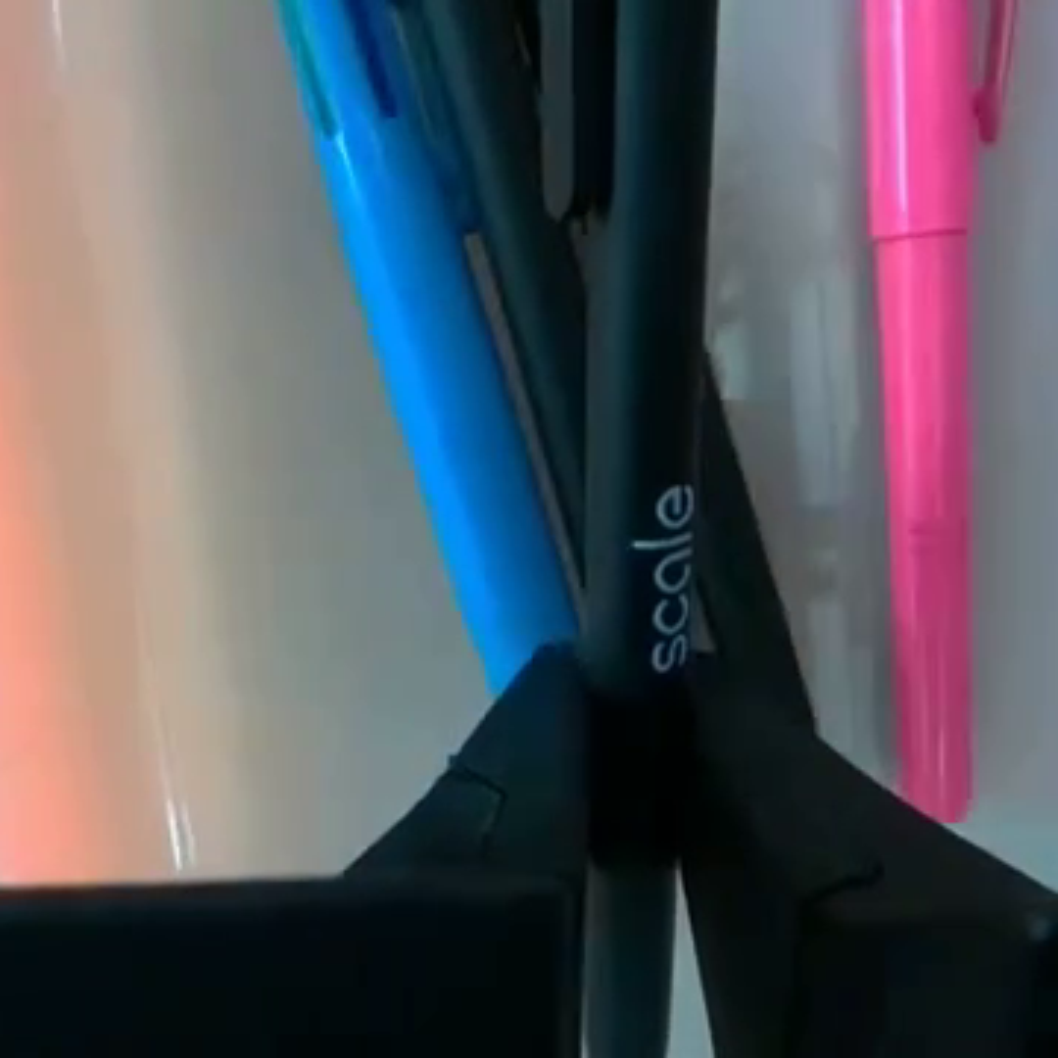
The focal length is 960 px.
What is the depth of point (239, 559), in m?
0.133
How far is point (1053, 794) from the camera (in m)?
0.131
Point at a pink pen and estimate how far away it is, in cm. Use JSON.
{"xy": [930, 113], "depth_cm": 10.5}
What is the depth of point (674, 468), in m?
0.081
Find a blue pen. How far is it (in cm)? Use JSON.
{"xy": [389, 186], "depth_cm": 9.9}
